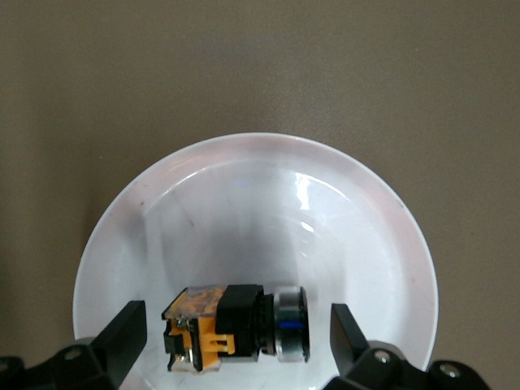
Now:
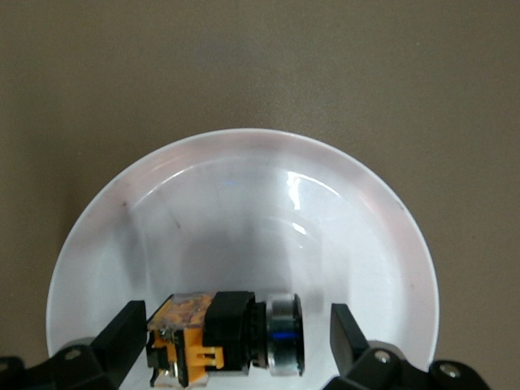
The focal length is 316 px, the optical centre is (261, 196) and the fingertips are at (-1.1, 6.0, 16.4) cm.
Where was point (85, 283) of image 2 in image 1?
[107, 277]
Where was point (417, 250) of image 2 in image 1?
[417, 246]
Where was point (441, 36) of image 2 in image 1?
[439, 42]
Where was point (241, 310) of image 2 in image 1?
[250, 301]
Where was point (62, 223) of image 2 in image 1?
[86, 221]
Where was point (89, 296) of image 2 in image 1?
[111, 290]
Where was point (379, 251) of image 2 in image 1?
[381, 247]
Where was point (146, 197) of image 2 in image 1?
[162, 196]
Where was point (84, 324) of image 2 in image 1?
[106, 315]
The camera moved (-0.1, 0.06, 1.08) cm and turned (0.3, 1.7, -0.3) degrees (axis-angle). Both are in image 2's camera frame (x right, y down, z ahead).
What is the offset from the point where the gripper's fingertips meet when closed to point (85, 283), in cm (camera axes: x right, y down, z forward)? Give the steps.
Same point in image 1: (107, 277)
Lens distortion: small
With the camera's turn undone = (107, 277) rotated by (-0.3, -1.7, 0.3) degrees = (95, 279)
Shift in x = 95 − 85 = 10 px
Pixels from centre = 95 − 261 = -166 px
Depth = (focal length × move right − pixels from centre × move ahead) ÷ shift = (316 × (-0.1) − (-166) × 1.08) ÷ 10 = (-31.6 − (-179.28)) ÷ 10 = 147.68 ÷ 10 = 14.8 cm
Right of the camera = (x − centre x) × depth ÷ focal length = (85 − 261) × 14.8 ÷ 316 = -8.2 cm
Down from the camera = (y − centre y) × depth ÷ focal length = (283 − 196) × 14.8 ÷ 316 = 4.1 cm
Offset = (right, down, depth) − fingertips = (-8.2, 4.1, 14.8) − (-1.1, 6.0, 16.4) = (-7.1, -1.9, -1.6) cm
Would closing now pinch that exact spot? no
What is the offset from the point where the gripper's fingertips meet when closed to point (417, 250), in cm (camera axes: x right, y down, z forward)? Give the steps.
Same point in image 1: (417, 246)
Lens distortion: small
With the camera's turn undone = (417, 246) rotated by (-0.3, -1.7, 0.3) degrees = (405, 248)
Shift in x = 405 − 417 = -12 px
Pixels from centre = 405 − 261 = 144 px
Depth = (focal length × move right − pixels from centre × move ahead) ÷ shift = (316 × (-0.1) − 144 × 1.08) ÷ (-12) = (-31.6 − 155.52) ÷ (-12) = -187.12 ÷ (-12) = 15.6 cm
Right of the camera = (x − centre x) × depth ÷ focal length = (417 − 261) × 15.6 ÷ 316 = 7.7 cm
Down from the camera = (y − centre y) × depth ÷ focal length = (250 − 196) × 15.6 ÷ 316 = 2.7 cm
Offset = (right, down, depth) − fingertips = (7.7, 2.7, 15.6) − (-1.1, 6.0, 16.4) = (8.8, -3.3, -0.8) cm
Would closing now pinch that exact spot? no
